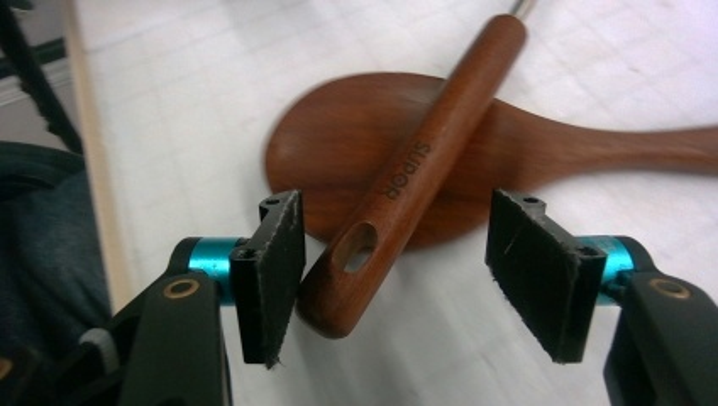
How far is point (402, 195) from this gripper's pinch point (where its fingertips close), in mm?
10

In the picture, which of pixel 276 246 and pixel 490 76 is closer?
pixel 276 246

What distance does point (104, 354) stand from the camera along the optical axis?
6.2 cm

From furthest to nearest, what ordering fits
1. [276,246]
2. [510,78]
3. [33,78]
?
[33,78] > [510,78] > [276,246]

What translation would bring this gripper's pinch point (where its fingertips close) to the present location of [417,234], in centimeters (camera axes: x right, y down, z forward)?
(1.0, 0.4, 0.7)

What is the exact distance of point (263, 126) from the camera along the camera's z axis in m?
0.156

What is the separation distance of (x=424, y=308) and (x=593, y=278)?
0.066 m

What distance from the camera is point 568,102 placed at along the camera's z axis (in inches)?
5.92

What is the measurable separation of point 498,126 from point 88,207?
0.251 metres

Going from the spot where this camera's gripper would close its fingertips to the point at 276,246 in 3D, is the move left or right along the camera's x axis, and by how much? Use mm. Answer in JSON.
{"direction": "left", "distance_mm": 26}

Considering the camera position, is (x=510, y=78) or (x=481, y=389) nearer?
(x=481, y=389)

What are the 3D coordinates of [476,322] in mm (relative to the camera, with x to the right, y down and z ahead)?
(38, 39, 118)

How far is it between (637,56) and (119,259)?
0.227 meters

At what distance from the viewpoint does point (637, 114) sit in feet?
0.478

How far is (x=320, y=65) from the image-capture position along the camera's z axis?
0.550ft

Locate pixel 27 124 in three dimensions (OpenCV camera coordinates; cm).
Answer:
(-92.5, -21.7, 102.0)

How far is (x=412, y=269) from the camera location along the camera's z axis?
12.6 centimetres

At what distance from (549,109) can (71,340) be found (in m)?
0.258

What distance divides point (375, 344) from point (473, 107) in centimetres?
8.5

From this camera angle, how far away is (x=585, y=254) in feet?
0.199

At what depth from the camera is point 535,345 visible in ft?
0.374

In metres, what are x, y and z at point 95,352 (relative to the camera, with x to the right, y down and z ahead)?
(-0.044, 0.025, 0.061)

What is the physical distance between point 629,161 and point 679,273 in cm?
4.0

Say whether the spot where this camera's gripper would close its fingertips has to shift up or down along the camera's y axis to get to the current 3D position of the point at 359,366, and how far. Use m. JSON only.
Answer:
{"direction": "down", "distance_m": 0.045}

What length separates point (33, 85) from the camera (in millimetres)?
327

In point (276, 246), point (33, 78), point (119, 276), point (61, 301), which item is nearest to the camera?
point (276, 246)

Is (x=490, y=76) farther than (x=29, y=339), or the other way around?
(x=29, y=339)
